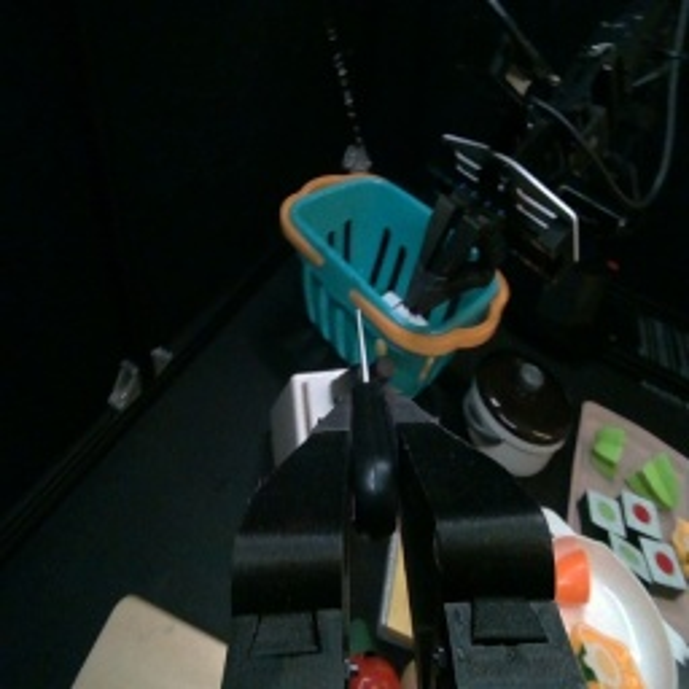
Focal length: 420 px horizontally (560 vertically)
Q: Taking the spot at pixel <49, 235> as the closer one, how much farther is the spot at pixel <378, 240>? Report lengths in cm.
A: 31.1 centimetres.
Q: Is the spot at pixel <20, 429> or the spot at pixel <133, 491> the nearer one?
A: The spot at pixel <20, 429>.
Q: Say which is nearer to the lens: the spot at pixel <160, 82> or the spot at pixel <300, 555>.
A: The spot at pixel <300, 555>.
Q: So how far away from us is the spot at pixel <531, 472> in this picture? Report lengths in cm.
A: 46.5 centimetres.
